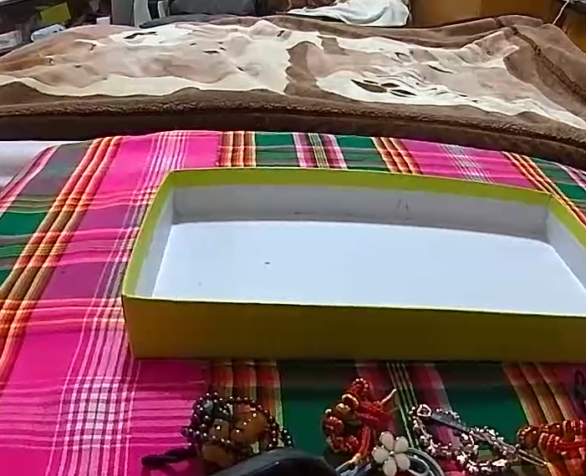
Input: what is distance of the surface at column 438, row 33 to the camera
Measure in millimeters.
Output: about 1868 millimeters
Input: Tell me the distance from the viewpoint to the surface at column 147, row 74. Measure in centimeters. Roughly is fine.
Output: about 96 centimeters
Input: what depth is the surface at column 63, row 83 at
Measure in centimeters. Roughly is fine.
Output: about 83 centimeters
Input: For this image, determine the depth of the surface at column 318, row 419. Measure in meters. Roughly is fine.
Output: about 0.20 meters
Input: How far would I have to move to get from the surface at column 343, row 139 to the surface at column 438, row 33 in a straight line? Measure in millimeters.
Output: about 1638 millimeters
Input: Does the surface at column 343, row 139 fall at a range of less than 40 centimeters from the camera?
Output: no
